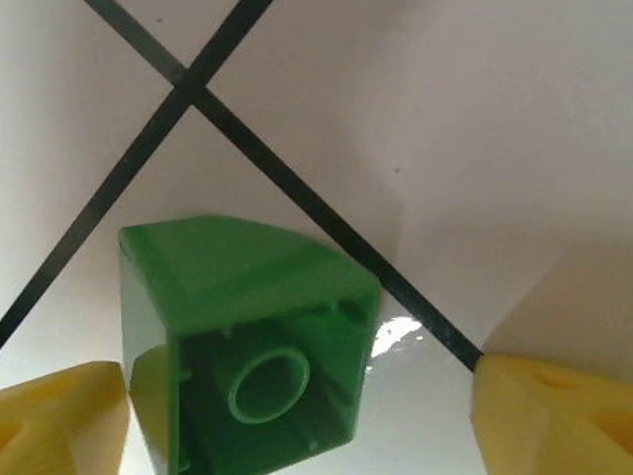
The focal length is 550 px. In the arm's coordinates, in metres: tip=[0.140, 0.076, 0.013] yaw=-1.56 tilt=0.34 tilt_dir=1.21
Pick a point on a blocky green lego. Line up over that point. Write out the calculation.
Blocky green lego: pixel (240, 321)
Where the gripper would land: (299, 388)
Gap right in the image ≈ -0.003 m
Gap up in the image ≈ 0.024 m
Image right, in the arm's axes = (cos(yaw), sin(yaw)) = (cos(-1.56), sin(-1.56)) = (0.011, -1.000)
Image up, in the arm's axes = (-sin(yaw), cos(yaw)) = (1.000, 0.011)
Move = gap right * image right + gap up * image up = -0.003 * (0.011, -1.000) + 0.024 * (1.000, 0.011) = (0.024, 0.003) m
New position = tip + move = (0.140, 0.076) + (0.024, 0.003) = (0.164, 0.079) m
Length of the move = sqrt(0.024^2 + 0.003^2) = 0.024 m
Lined up to begin with (within 0.02 m)? 0.024 >= 0.02, so no
